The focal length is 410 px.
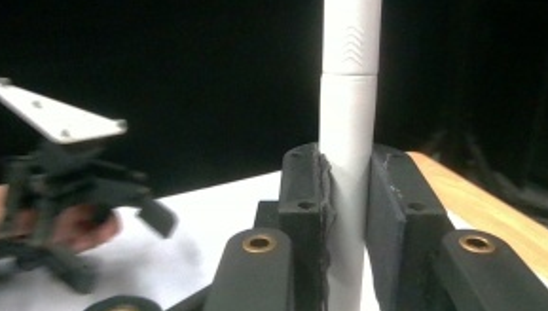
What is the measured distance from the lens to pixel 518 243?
438 millimetres

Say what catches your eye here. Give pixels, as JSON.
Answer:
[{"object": "white pen", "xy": [347, 160]}]

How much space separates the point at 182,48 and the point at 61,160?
519 millimetres

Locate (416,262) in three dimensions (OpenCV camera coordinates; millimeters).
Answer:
(27, 20, 75)

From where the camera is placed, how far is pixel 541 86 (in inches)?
53.25

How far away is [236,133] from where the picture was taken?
89.1 centimetres

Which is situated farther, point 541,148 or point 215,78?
point 541,148

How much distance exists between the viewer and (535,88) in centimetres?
136.3

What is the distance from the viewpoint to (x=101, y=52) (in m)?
0.786

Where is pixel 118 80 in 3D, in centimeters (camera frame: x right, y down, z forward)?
(-29.4, -14.3, 80.7)

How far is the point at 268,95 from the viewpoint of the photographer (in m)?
0.891

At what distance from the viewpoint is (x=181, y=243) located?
0.467m

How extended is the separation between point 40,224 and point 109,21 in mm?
563

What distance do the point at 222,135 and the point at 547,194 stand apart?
1257 millimetres

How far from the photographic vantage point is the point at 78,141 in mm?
344

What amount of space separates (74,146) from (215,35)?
524mm

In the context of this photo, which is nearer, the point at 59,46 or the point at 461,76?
the point at 59,46
